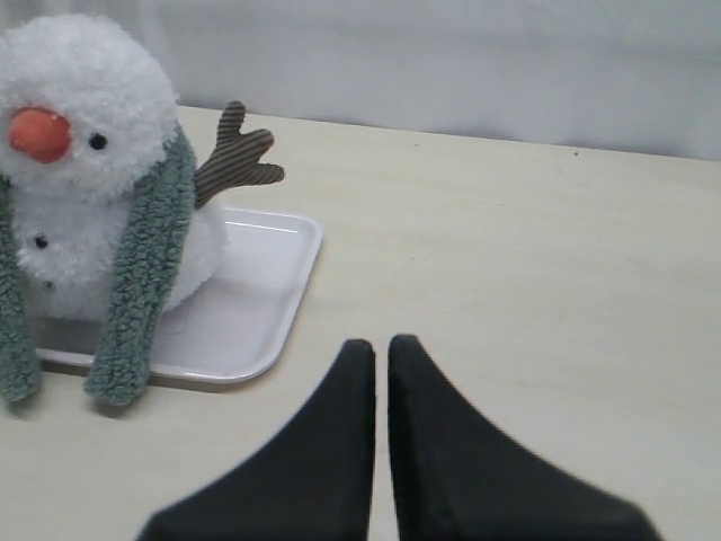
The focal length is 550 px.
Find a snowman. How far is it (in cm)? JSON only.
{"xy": [79, 102], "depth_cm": 28.4}
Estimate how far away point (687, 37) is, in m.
0.600
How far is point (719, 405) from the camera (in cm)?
35.7
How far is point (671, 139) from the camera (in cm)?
67.0
